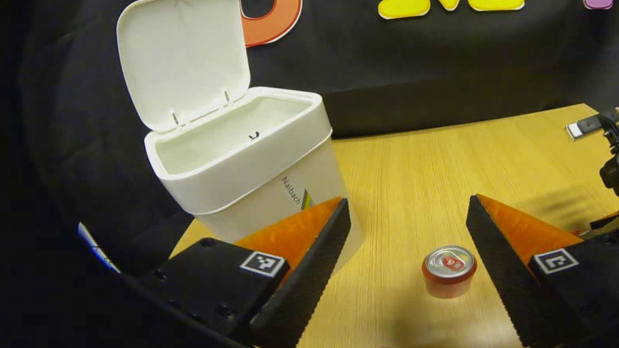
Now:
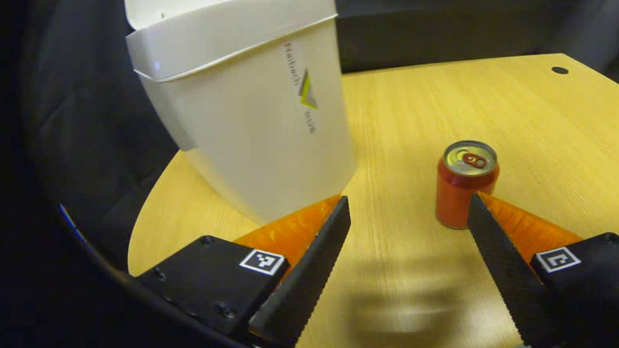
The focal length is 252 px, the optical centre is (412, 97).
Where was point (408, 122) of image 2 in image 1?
[416, 196]
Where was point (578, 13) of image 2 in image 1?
[600, 60]
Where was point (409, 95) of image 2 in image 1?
[422, 164]
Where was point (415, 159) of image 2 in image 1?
[416, 232]
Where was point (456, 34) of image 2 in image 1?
[472, 95]
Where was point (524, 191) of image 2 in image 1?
hidden
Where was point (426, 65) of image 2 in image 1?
[443, 126]
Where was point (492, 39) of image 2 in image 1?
[509, 97]
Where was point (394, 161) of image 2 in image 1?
[399, 237]
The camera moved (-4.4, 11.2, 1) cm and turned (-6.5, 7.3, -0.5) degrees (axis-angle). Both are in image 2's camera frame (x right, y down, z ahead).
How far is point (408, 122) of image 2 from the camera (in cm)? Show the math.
Match in image 1: (416, 196)
Lens distortion: too large to triangulate
Depth by eye ≈ 46.6 cm
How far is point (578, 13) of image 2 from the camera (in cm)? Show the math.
Match in image 1: (600, 60)
Lens distortion: too large to triangulate
Depth by eye ≈ 64.1 cm
